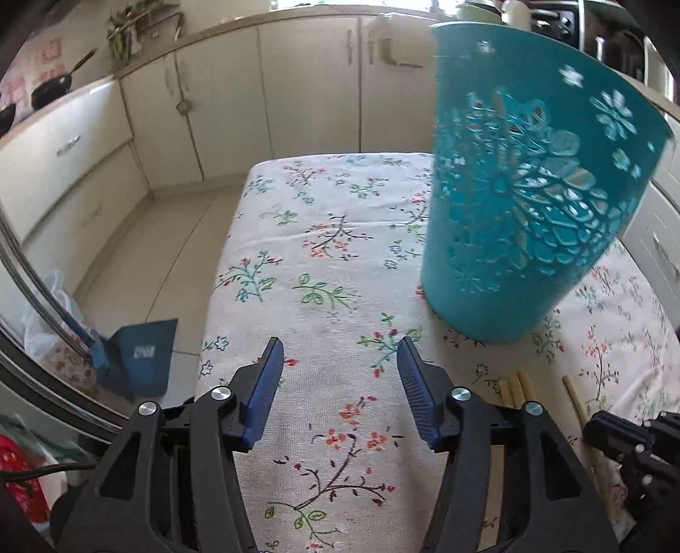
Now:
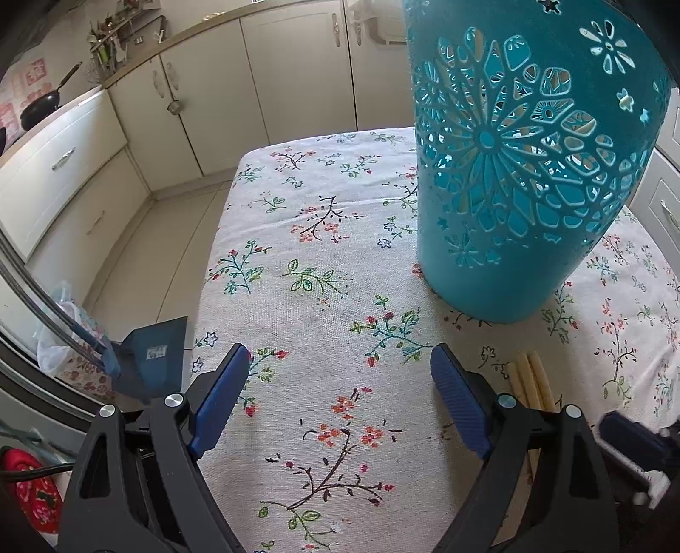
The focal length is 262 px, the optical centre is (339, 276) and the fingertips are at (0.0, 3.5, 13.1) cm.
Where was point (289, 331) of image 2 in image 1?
[300, 340]
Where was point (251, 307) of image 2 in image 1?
[263, 315]
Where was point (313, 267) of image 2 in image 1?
[324, 282]
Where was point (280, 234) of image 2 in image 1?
[292, 248]
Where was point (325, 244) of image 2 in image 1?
[335, 261]
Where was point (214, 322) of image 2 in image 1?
[225, 327]
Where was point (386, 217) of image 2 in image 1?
[392, 240]
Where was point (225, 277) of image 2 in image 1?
[237, 284]
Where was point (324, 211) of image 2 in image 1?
[334, 229]
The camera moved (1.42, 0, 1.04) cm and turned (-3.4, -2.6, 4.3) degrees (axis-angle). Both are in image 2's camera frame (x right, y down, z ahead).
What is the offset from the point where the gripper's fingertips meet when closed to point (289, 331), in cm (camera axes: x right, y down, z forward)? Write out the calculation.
In image 1: (300, 340)
Lens distortion: small
With the camera's turn undone = (300, 340) rotated by (3.4, 2.6, -4.3) degrees = (317, 326)
Parallax in x = 317 - 289 = 28 px
Pixels from centre = 317 - 339 = -22 px
Depth = (focal length * move right - pixels from centre * move ahead) / parallax = (262 * 1.42 - (-22) * 1.04) / 28 = (372.04 - (-22.88)) / 28 = 394.92 / 28 = 14.1 cm
Right of the camera = (x - centre x) * depth / focal length = (289 - 339) * 14.1 / 262 = -2.7 cm
Down from the camera = (y - centre y) * depth / focal length = (331 - 276) * 14.1 / 262 = 3.0 cm
Offset = (right, down, depth) - fingertips = (-2.7, 3.0, 14.1) - (0.0, 3.5, 13.1) = (-2.7, -0.5, 1.0) cm
If I closed now, would that point be between the fingertips? maybe
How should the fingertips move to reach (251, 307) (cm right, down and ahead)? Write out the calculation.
In image 1: (263, 315)
Lens distortion: small
With the camera's turn undone = (263, 315) rotated by (3.4, 2.6, -4.3) degrees = (279, 304)
Parallax in x = 279 - 251 = 28 px
Pixels from centre = 279 - 339 = -60 px
Depth = (focal length * move right - pixels from centre * move ahead) / parallax = (262 * 1.42 - (-60) * 1.04) / 28 = (372.04 - (-62.4)) / 28 = 434.44 / 28 = 15.5 cm
Right of the camera ~ -5.4 cm
Down from the camera ~ 1.9 cm
Offset = (right, down, depth) - fingertips = (-5.4, 1.9, 15.5) - (0.0, 3.5, 13.1) = (-5.4, -1.6, 2.4) cm
If I closed now, would that point be between the fingertips? no
